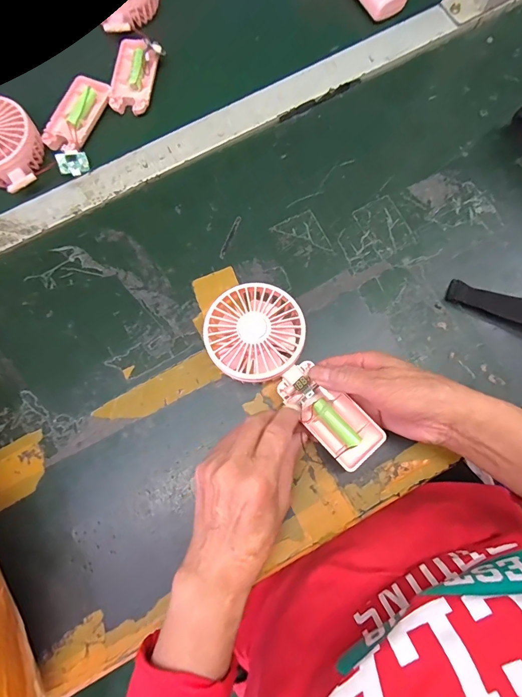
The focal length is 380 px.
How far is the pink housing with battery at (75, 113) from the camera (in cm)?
41.9
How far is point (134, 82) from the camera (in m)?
0.421
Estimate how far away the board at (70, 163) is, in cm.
41.1
